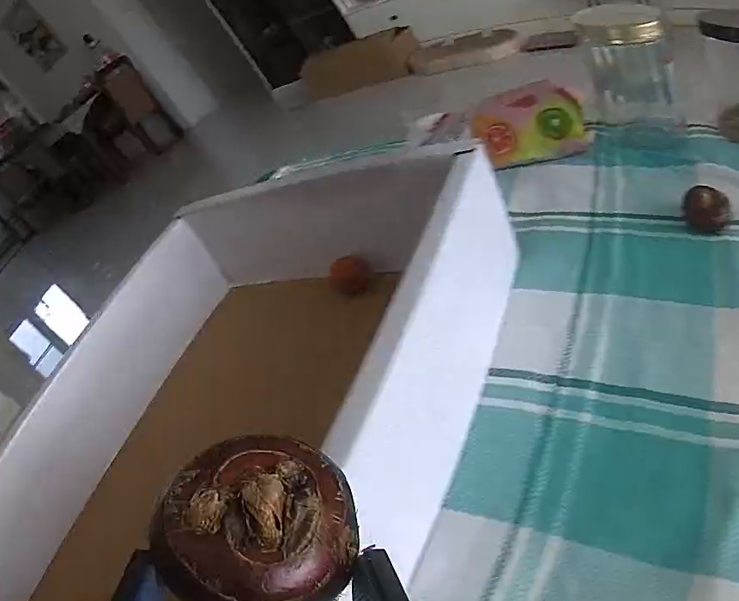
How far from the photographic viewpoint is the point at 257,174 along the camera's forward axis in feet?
8.14

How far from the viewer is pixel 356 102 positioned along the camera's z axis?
2629 mm

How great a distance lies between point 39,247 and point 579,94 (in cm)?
445.5

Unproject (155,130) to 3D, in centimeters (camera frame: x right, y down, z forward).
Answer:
(-161.3, -145.0, 387.9)

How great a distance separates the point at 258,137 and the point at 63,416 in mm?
2823

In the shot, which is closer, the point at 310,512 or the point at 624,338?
the point at 310,512

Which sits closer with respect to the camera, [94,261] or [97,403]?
[97,403]

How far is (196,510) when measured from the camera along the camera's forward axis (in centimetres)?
9.7

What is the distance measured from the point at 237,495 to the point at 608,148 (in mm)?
494

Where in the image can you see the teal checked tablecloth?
[720, 457]

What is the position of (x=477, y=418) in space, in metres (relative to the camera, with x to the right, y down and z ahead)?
(0.066, 0.067, 0.306)

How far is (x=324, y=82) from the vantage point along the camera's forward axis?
2.83 meters

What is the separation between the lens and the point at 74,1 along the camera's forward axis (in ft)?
10.98

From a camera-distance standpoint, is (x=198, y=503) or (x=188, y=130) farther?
(x=188, y=130)

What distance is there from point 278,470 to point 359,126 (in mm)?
2398

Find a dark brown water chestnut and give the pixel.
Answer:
[258, 529]

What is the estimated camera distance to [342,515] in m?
0.11

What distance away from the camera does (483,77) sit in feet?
7.28

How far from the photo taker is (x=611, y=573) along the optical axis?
20.7cm
